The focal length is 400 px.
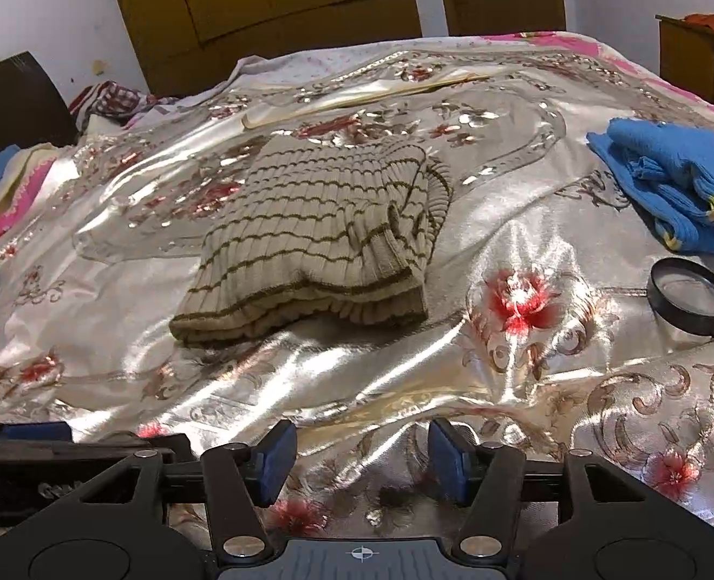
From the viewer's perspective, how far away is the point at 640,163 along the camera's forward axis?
0.275 meters

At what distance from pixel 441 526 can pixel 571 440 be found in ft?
0.213

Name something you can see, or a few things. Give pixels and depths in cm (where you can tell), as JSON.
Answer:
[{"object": "black magnifying glass", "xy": [693, 294]}, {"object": "blue cloth", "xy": [698, 194], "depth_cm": 21.7}]

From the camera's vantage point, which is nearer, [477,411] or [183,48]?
[477,411]

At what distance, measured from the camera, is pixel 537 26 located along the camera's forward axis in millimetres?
2281

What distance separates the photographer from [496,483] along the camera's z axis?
0.073 meters

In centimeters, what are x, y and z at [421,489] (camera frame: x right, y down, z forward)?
(2.8, 8.5, 15.6)

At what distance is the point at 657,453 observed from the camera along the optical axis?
0.406 feet

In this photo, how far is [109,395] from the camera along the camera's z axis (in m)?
0.250

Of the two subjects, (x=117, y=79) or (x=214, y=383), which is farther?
(x=117, y=79)

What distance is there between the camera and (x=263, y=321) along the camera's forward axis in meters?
0.255

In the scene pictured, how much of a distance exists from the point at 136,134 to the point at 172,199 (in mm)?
610

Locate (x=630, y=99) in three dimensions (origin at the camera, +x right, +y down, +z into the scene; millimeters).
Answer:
(457, -339, 515)

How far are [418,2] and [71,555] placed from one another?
2.668 meters

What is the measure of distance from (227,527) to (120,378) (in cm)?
25.7

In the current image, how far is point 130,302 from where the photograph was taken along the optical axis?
329 mm

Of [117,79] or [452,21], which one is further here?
[452,21]
